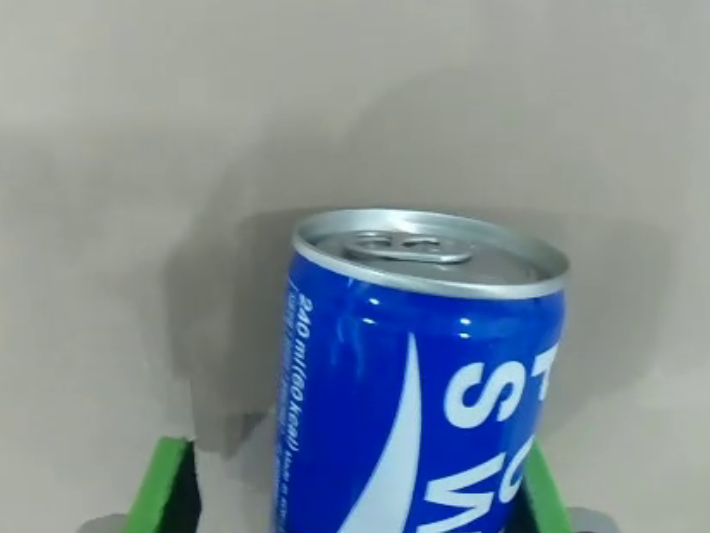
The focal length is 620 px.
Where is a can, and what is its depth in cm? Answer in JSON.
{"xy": [423, 317], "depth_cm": 9.2}
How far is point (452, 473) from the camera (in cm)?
10.0
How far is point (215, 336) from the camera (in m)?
0.149
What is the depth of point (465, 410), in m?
0.097
